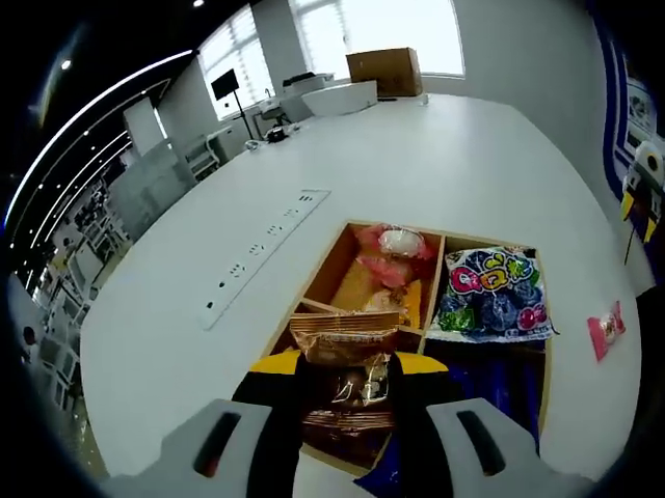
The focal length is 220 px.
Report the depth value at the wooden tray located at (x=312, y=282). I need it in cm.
17.8

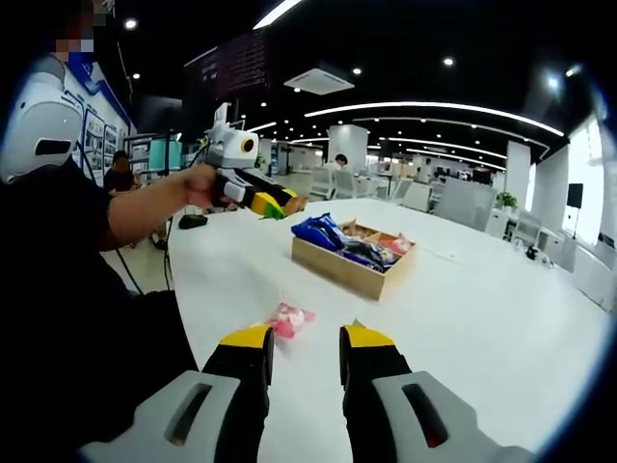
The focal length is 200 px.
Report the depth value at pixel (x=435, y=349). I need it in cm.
18.8

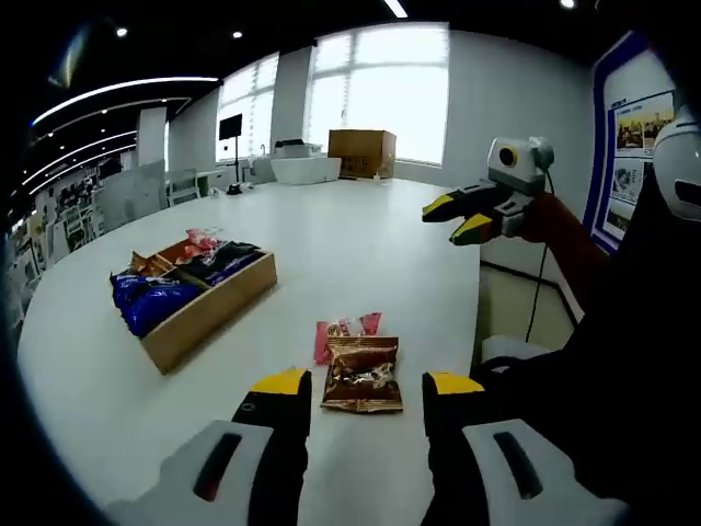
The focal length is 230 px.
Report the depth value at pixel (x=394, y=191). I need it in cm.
111.5

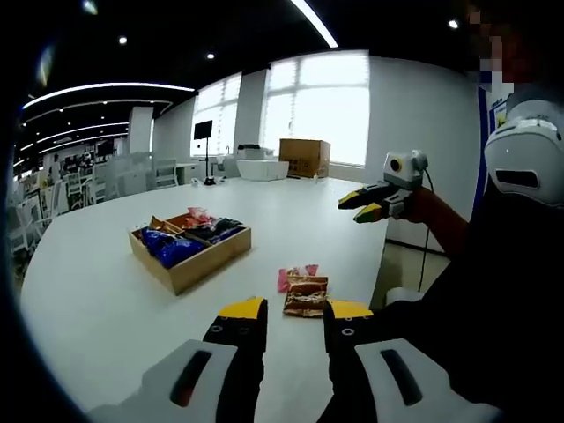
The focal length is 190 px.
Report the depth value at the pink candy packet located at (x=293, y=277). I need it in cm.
27.4

